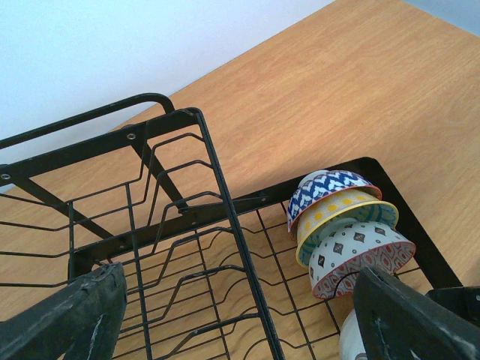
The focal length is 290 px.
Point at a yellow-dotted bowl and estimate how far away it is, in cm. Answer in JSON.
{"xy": [350, 202], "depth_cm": 29.7}
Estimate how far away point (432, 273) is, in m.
0.328
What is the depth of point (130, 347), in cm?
35.6
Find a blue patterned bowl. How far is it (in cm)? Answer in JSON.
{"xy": [325, 184], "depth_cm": 31.3}
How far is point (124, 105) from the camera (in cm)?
18.4
